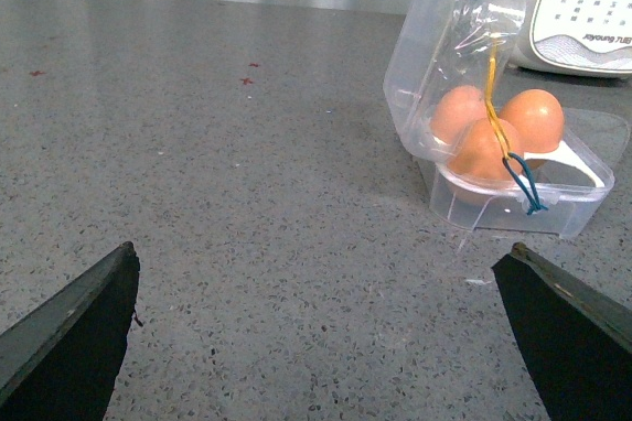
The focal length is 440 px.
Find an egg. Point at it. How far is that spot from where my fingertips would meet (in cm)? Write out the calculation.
Where the fingertips would meet: pixel (316, 259), depth: about 10.2 cm
Egg: pixel (535, 112), depth: about 28.3 cm
Forward = object depth - fingertip depth = 28.3 - 10.2 = 18.1 cm
Right of the fingertips: about 15.8 cm
Down from the fingertips: about -5.6 cm
Straight-line distance = sqrt(forward^2 + right^2 + down^2) = sqrt(18.1^2 + 15.8^2 + (-5.6)^2) = 24.7 cm
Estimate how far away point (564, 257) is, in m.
0.251
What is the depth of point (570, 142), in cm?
29.6
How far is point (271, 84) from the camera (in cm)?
44.3
